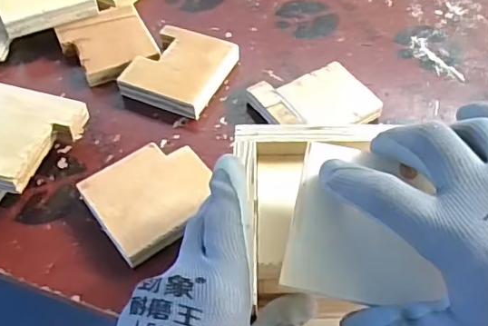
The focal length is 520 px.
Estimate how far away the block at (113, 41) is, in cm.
53.1
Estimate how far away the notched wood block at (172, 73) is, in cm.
50.2
